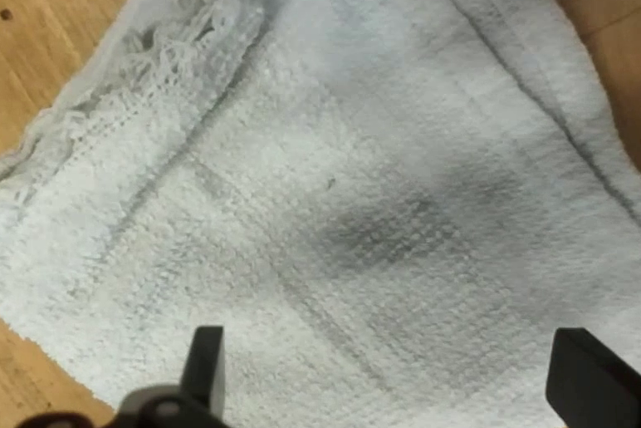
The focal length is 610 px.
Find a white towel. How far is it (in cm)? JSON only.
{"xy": [321, 171], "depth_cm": 20.8}
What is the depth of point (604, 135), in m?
0.185
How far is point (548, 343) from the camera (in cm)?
21.6
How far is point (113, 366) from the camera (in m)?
0.247
